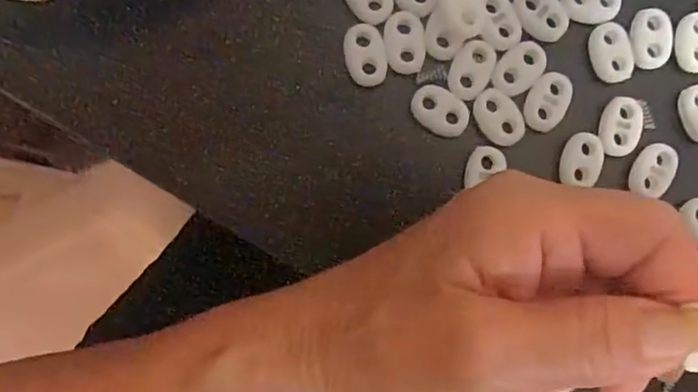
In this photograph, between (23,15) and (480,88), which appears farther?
(480,88)

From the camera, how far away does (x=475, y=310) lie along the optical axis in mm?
134

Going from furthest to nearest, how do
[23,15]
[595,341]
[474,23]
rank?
[474,23]
[23,15]
[595,341]

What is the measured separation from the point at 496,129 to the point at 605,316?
0.315 ft

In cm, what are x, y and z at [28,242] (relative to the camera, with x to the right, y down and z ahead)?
(-56.8, 8.5, 103.3)

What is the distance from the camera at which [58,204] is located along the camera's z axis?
1.038 m

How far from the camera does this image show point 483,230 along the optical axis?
0.463ft

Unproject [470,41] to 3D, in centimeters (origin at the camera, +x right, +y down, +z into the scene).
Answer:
(4.6, -5.8, 21.5)

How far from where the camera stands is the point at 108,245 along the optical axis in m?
1.122

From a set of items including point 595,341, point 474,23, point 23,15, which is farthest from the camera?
point 474,23

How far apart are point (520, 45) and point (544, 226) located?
101 millimetres

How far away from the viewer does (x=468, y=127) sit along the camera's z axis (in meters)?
0.214

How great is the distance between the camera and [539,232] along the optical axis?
13.9 centimetres

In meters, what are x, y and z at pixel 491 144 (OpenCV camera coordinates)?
(0.054, -0.019, 0.214)

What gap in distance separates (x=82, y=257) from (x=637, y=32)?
3.604 ft

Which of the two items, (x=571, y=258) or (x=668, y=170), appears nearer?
(x=571, y=258)

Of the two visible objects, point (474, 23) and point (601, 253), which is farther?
point (474, 23)

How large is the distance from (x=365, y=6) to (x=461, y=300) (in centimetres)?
12.4

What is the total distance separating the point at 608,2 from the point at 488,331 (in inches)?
5.99

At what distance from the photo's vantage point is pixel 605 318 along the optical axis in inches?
5.30

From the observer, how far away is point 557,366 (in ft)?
0.426

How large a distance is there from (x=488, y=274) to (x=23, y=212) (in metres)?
1.042

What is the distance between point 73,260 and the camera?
1098mm
